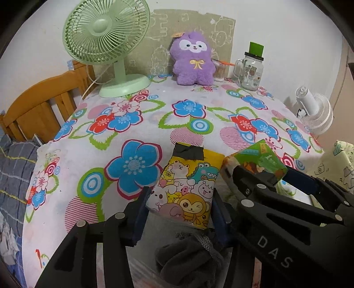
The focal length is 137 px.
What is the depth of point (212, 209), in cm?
9.3
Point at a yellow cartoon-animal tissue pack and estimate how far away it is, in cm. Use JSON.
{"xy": [188, 188], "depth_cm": 10.5}
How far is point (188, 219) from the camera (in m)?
0.091
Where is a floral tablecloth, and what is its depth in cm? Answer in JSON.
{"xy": [154, 123], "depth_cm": 24.3}
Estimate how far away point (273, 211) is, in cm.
5.2
